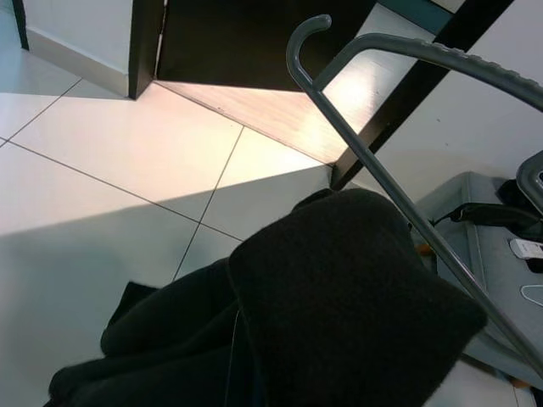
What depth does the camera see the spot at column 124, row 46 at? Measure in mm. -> Approximately 1076 millimeters.
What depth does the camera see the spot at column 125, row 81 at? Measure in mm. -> Approximately 1158 millimeters.
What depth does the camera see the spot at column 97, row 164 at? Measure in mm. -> Approximately 1019 millimeters.
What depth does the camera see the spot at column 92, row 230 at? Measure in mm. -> Approximately 914 millimeters.
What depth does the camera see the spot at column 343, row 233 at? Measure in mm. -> Approximately 96 millimeters.
